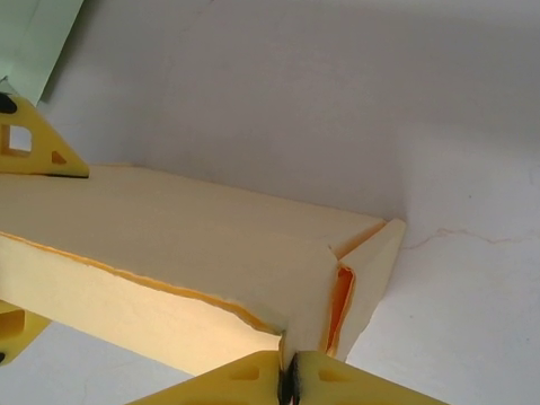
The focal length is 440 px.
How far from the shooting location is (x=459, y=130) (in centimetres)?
19.1

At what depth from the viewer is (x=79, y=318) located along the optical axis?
0.431 feet

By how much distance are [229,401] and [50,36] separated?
0.278 meters

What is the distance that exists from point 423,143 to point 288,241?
9.3cm

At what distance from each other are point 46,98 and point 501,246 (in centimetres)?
27.0

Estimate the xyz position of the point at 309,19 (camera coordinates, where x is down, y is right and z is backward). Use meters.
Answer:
(-0.088, 0.019, -0.216)

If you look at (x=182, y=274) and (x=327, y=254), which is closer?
(x=182, y=274)

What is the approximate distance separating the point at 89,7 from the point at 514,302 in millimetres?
276

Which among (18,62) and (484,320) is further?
(18,62)

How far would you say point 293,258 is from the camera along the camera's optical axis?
127 mm

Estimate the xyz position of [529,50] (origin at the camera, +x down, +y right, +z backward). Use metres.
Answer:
(-0.063, 0.107, -0.180)

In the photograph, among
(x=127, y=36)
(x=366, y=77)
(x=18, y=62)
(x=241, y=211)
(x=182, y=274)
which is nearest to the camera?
(x=182, y=274)

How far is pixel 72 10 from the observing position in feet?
0.885

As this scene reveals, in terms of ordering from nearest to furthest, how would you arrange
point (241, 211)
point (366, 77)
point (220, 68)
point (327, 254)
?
point (327, 254), point (241, 211), point (366, 77), point (220, 68)

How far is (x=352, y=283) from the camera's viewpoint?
0.135 metres

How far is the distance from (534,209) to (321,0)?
0.444ft

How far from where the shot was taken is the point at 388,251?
6.93 inches

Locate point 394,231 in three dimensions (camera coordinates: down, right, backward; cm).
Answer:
(1.2, 5.2, -18.5)

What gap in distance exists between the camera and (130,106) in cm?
25.7

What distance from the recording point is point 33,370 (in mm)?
293

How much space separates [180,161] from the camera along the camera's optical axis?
245 millimetres

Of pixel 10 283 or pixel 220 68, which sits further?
pixel 220 68
